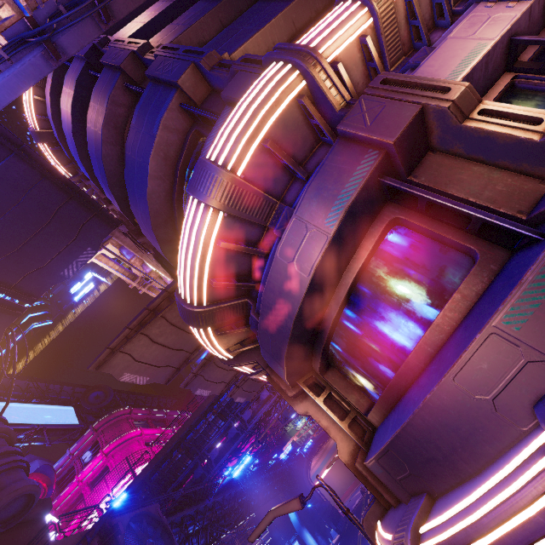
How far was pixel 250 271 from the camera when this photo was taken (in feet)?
16.0

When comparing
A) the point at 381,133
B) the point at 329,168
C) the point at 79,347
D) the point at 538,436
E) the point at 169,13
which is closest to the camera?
the point at 538,436

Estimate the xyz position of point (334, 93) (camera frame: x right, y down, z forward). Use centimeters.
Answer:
(88, -256, 390)

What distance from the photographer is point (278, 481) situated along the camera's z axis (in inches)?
1645

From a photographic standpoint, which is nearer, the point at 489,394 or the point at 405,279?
the point at 489,394

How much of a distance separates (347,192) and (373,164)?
0.40m

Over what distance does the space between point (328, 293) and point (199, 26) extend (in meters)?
8.81

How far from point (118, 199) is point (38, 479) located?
4710 cm

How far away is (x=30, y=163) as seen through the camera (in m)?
7.53

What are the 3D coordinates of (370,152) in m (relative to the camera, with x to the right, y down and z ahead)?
(1.13, -1.39, 3.13)

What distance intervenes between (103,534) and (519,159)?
23.2 meters

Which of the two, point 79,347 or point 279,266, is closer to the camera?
point 279,266

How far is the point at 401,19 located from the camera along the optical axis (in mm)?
4426

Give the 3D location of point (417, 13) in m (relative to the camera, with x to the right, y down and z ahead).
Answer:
(2.32, -4.14, 4.35)

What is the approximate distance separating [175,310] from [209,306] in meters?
5.70

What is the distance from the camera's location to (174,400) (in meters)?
75.8

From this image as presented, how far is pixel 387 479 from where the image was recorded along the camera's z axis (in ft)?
12.1

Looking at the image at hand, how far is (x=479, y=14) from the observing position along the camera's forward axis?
3934mm

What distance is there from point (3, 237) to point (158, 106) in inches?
251

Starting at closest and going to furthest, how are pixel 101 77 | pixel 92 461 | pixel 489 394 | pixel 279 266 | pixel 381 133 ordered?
pixel 489 394
pixel 381 133
pixel 279 266
pixel 101 77
pixel 92 461

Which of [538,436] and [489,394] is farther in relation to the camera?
[489,394]

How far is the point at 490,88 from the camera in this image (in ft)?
12.8

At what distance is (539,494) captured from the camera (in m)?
1.84
